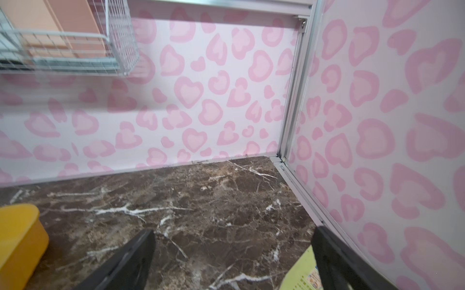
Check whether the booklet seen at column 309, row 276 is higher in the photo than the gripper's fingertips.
no
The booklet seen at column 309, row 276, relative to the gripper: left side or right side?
right
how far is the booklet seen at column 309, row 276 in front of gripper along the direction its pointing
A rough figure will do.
8 centimeters
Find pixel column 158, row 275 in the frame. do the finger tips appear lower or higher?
higher
